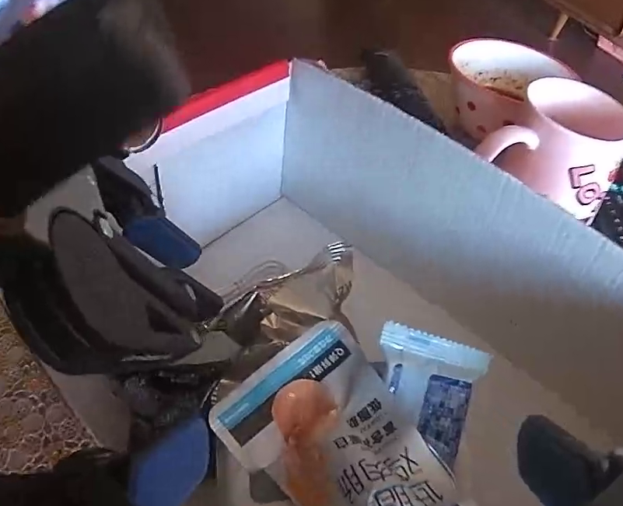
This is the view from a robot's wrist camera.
i need the depth for the spot at pixel column 230, row 264 -> Depth: 0.358 m.
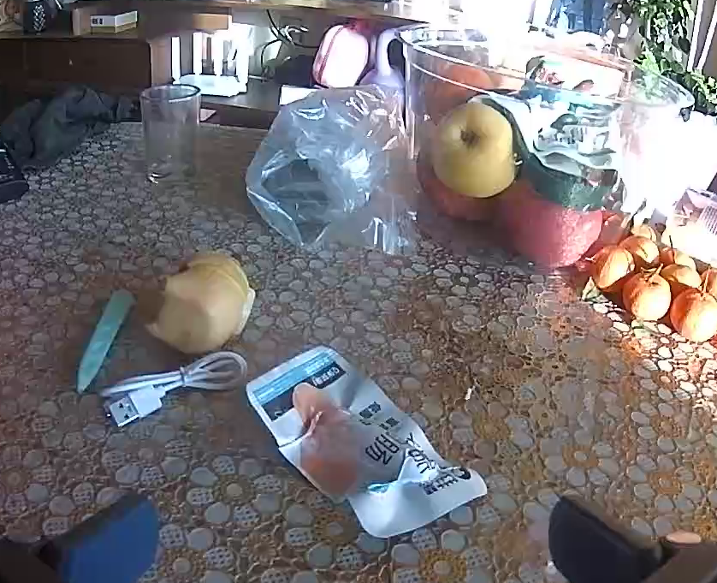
i need the depth for the spot at pixel column 685, row 567 -> Depth: 0.076 m.
